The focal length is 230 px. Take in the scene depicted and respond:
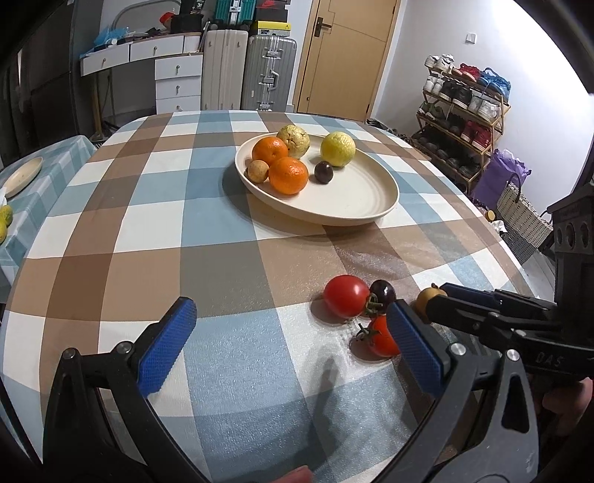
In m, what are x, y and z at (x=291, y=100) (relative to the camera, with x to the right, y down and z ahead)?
(0.005, -1.330, 2.023)

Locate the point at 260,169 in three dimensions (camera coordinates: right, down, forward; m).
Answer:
(-0.032, -0.066, 0.233)

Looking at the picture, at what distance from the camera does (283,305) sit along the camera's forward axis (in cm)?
15.4

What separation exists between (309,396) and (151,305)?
0.12 meters

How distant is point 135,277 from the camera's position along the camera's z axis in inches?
5.65

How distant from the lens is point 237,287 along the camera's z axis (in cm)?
15.8

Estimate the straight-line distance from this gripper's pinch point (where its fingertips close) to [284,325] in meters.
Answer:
0.03

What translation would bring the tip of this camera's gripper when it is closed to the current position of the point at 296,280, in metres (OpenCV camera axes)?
(0.005, 0.001, 0.041)

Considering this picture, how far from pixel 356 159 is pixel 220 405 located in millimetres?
332

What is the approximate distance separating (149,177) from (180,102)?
1.53m

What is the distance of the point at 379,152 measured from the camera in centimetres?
41.6

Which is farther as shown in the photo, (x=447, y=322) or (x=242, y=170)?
(x=242, y=170)

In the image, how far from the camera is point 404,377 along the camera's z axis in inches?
4.80

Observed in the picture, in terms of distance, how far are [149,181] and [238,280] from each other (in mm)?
176

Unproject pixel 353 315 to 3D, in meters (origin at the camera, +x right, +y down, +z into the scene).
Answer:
(0.041, 0.054, 0.139)

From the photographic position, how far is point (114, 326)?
11.2 centimetres

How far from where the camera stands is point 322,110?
2.20 m

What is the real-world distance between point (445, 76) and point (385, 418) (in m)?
1.94

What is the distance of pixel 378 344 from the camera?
0.400 feet

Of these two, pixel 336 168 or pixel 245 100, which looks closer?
pixel 336 168

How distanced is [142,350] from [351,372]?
122 millimetres

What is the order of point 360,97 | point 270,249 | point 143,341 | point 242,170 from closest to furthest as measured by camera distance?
1. point 143,341
2. point 270,249
3. point 242,170
4. point 360,97

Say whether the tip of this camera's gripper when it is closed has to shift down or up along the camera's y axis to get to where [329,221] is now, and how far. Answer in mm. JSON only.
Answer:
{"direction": "up", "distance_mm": 44}

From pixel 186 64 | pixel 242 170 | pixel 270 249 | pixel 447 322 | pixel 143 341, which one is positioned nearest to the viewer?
pixel 143 341

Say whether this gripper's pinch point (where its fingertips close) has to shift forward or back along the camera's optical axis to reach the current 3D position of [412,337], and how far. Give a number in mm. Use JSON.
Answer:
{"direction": "back", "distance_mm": 51}

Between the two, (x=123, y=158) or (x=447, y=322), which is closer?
(x=447, y=322)

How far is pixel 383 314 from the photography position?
148 millimetres
